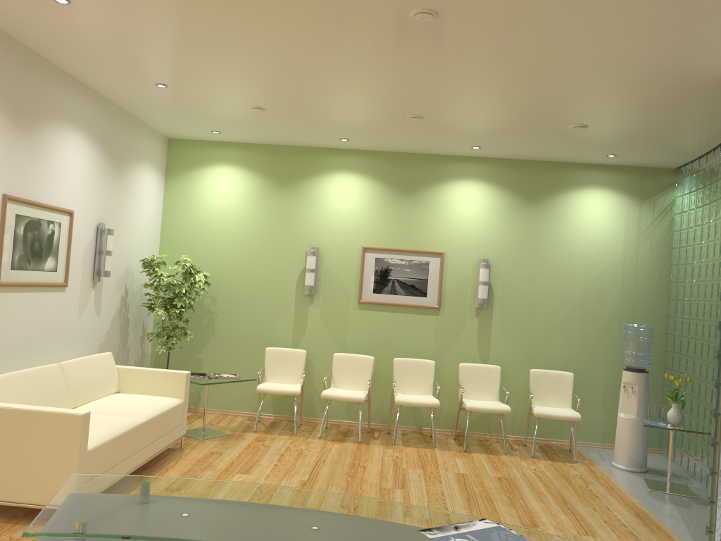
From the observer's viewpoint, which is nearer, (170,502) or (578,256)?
(170,502)

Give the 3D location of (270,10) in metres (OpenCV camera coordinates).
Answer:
(-0.56, -1.61, 3.88)

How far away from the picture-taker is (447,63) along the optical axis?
14.9ft

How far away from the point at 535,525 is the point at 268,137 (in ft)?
16.3

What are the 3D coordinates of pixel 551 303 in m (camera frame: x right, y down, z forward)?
(2.27, 0.39, 7.43)

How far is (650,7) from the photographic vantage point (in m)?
3.47

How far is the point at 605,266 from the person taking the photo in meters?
7.40

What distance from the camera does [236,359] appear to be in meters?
7.65

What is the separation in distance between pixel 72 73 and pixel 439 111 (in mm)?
3268

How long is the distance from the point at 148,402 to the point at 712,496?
448 centimetres

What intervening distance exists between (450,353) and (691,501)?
2.89 metres

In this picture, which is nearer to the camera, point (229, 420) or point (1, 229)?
point (1, 229)

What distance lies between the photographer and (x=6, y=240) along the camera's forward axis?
4.76m

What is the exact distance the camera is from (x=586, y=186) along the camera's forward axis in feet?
24.4

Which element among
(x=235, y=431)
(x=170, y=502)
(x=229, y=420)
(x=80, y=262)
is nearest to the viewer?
(x=170, y=502)

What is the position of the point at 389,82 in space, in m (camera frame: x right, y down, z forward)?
(0.23, -1.52, 5.07)

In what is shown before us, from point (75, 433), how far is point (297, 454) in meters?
2.55

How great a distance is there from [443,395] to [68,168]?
15.5 ft

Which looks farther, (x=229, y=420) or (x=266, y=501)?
(x=229, y=420)

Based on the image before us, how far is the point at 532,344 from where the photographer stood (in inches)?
293

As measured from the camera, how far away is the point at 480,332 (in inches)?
294

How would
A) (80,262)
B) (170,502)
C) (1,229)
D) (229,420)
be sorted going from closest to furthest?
(170,502) < (1,229) < (80,262) < (229,420)

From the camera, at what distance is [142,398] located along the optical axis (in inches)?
224
